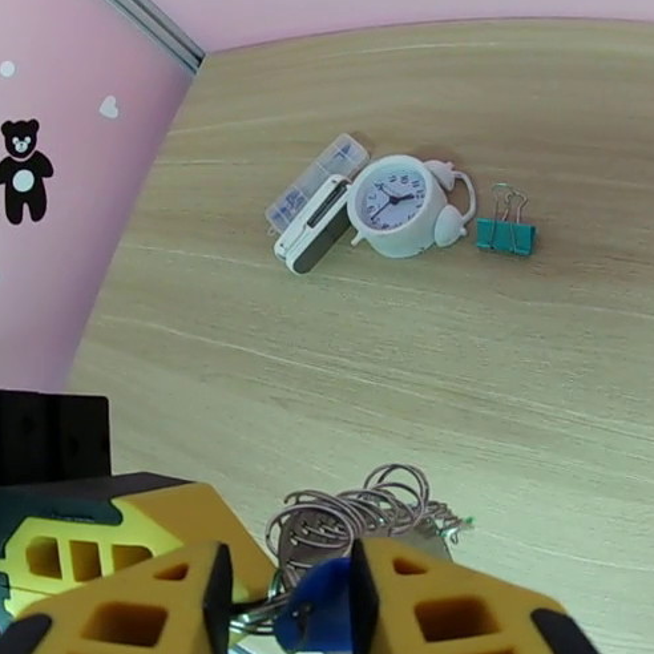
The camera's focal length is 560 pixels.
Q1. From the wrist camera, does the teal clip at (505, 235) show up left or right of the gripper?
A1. right

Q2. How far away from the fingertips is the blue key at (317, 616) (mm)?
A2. about 21 millimeters

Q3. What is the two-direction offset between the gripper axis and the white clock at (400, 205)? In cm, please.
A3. right by 10.3 centimeters, down by 7.9 centimeters

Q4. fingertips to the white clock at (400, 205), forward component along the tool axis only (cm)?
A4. about 41.8 centimeters

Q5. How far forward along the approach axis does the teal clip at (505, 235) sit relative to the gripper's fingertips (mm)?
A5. about 354 millimeters

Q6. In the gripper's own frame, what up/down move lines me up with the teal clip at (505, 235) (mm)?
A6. down by 81 millimeters

